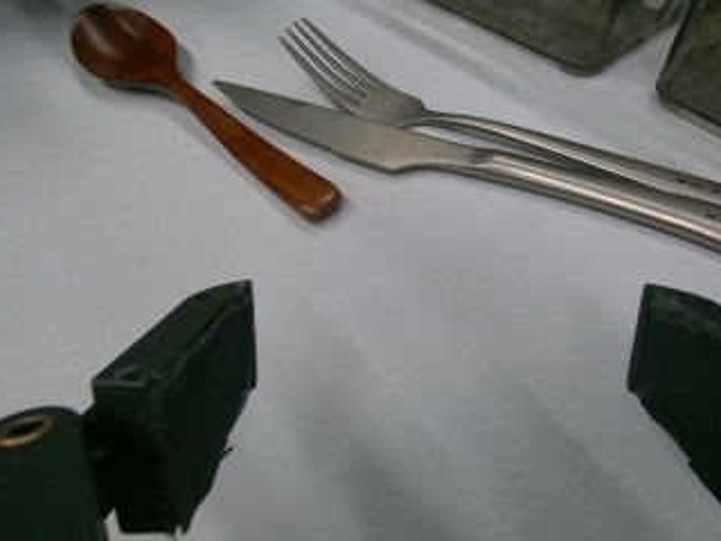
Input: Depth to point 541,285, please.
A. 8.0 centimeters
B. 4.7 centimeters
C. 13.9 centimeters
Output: C
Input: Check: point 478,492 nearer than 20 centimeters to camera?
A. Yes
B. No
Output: A
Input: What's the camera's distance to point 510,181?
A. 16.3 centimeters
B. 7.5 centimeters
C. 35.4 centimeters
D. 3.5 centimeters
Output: A
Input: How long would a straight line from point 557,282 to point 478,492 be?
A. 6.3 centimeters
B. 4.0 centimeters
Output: A
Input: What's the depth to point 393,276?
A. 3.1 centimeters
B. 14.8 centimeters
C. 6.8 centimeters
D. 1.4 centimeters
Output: B
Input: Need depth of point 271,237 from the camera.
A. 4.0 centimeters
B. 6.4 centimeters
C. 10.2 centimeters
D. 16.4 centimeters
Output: D
